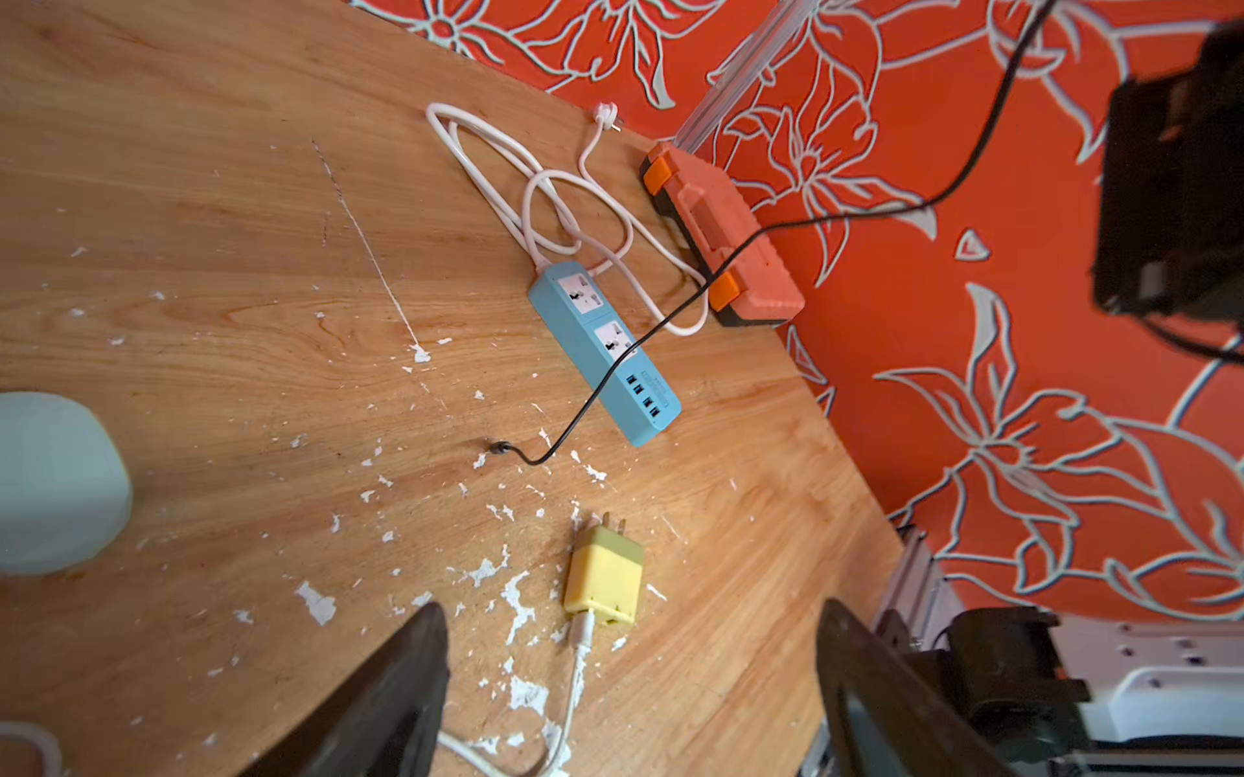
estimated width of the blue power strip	57 mm.
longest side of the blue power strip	156 mm.
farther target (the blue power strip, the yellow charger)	The blue power strip.
